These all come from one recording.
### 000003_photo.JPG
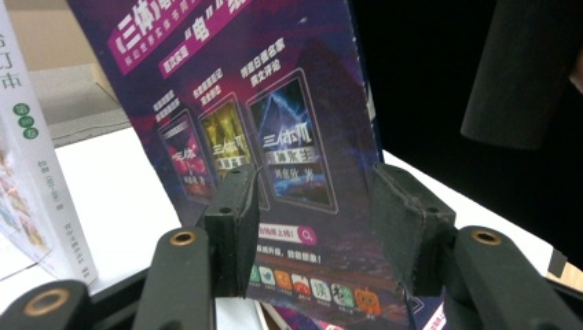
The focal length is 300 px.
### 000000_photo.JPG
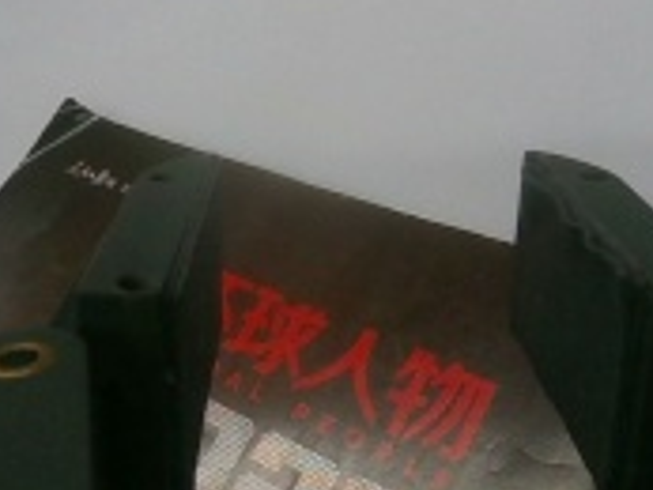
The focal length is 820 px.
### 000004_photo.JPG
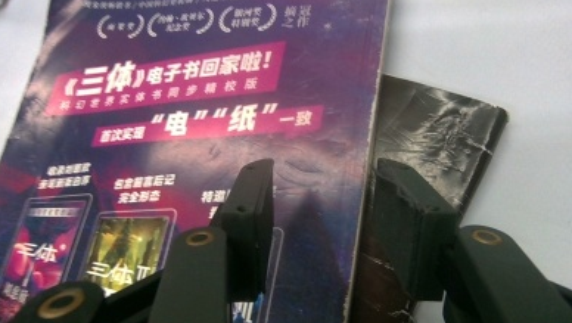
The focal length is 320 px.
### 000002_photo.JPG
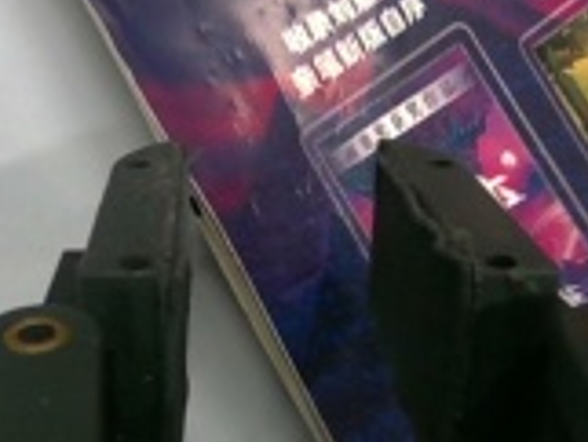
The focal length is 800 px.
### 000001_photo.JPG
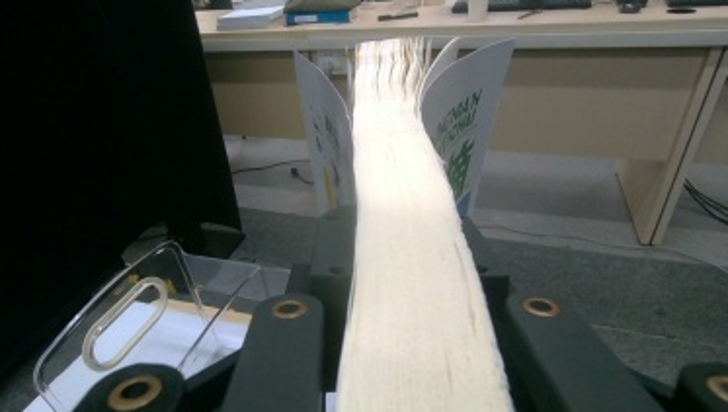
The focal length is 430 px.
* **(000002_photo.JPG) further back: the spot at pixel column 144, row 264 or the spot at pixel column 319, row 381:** the spot at pixel column 319, row 381
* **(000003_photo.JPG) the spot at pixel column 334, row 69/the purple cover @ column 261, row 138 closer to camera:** the spot at pixel column 334, row 69
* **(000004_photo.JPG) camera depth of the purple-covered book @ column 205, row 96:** 5.6 inches
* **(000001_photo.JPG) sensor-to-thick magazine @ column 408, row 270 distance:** 3.1 inches
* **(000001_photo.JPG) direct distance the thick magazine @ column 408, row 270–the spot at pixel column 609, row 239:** 68.5 inches
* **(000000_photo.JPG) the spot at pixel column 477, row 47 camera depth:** 8.4 inches
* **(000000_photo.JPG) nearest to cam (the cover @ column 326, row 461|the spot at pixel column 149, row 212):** the spot at pixel column 149, row 212
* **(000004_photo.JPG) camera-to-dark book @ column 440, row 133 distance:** 4.3 inches
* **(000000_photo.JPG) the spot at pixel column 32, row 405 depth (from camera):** 2.5 inches
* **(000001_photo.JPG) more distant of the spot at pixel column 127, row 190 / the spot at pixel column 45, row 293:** the spot at pixel column 127, row 190
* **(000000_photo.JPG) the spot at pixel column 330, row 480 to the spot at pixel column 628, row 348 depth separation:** 3.2 inches
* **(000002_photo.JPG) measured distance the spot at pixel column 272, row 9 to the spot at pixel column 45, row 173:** 1.7 inches
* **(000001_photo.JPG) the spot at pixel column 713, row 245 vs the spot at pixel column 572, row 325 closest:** the spot at pixel column 572, row 325
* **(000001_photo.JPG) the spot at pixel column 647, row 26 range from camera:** 46.1 inches
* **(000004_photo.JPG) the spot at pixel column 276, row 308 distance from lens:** 4.2 inches
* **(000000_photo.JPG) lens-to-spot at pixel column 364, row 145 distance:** 8.1 inches
